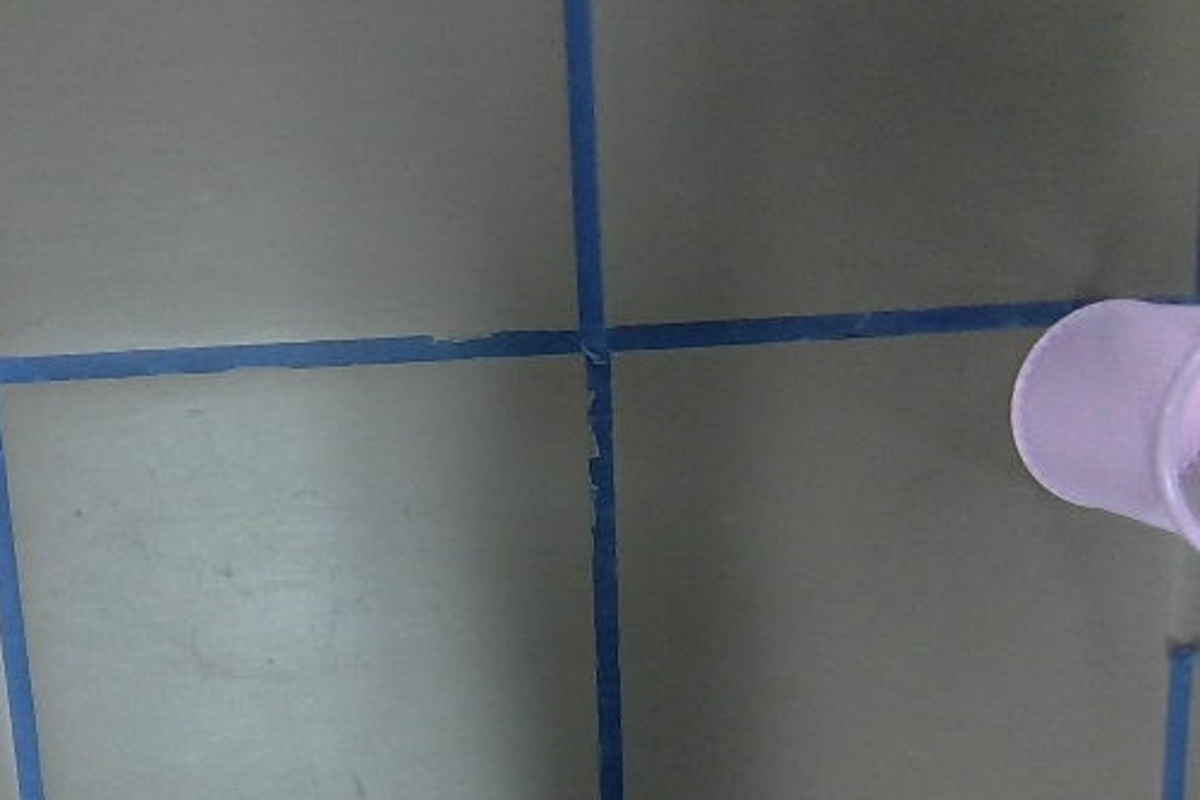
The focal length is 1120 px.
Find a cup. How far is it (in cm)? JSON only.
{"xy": [1107, 389], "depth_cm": 38.4}
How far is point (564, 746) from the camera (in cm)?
47.6
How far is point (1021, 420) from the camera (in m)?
0.439
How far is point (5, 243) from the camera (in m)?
0.430
